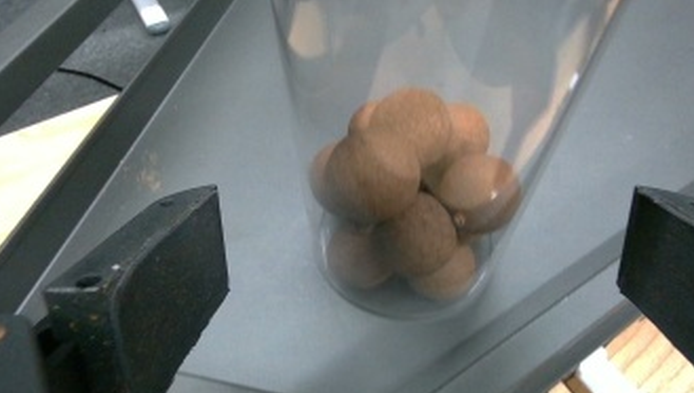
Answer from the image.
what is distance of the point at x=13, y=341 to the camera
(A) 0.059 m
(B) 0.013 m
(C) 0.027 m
(A)
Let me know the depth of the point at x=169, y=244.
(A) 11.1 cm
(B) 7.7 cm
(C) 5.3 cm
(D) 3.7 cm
(B)
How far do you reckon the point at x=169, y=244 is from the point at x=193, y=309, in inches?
0.6 in
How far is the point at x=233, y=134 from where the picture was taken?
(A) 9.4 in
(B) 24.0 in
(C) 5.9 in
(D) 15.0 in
(A)
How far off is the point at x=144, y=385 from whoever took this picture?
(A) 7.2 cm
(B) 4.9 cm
(A)
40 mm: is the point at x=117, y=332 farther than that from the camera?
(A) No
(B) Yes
(B)
